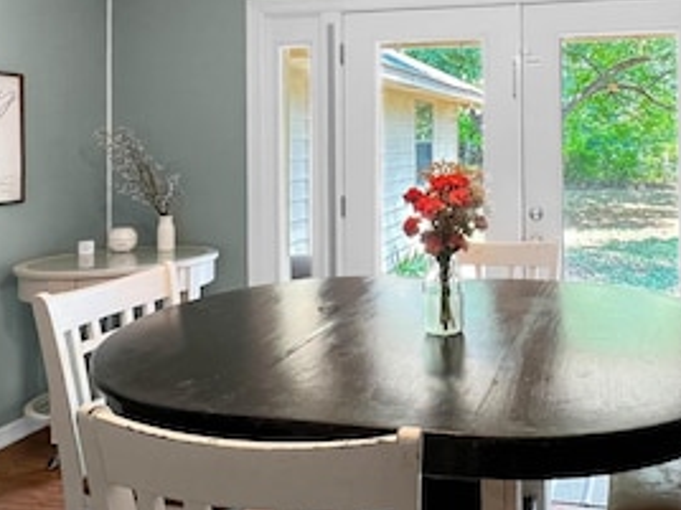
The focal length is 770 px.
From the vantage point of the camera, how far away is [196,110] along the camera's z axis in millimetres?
3850

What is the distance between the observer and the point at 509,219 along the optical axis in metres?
3.36

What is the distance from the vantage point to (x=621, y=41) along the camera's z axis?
3.09m

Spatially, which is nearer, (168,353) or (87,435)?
(87,435)

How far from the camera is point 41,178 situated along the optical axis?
145 inches

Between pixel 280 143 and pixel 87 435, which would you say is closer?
pixel 87 435

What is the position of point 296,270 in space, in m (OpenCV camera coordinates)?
(-0.19, 0.05, 3.85)

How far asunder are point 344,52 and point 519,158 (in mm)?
969

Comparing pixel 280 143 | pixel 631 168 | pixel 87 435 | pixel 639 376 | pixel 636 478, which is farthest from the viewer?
pixel 280 143

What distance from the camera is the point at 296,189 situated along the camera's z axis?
12.4ft

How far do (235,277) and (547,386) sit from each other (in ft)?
8.76

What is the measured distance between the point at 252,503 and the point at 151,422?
1.49 ft

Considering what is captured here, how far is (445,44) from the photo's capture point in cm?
339

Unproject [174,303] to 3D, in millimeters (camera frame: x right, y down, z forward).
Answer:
(-440, 113, 2268)

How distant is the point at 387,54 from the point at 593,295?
1.84 m

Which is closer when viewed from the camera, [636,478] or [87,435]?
[87,435]

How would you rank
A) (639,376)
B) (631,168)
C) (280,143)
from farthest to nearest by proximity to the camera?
(280,143), (631,168), (639,376)

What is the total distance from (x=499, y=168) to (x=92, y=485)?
101 inches

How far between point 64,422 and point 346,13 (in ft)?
7.59

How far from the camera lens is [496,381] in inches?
55.0

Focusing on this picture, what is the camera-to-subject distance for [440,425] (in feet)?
3.99

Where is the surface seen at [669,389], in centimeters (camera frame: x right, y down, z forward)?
(57, 23, 131)

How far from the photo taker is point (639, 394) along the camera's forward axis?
1.29 meters
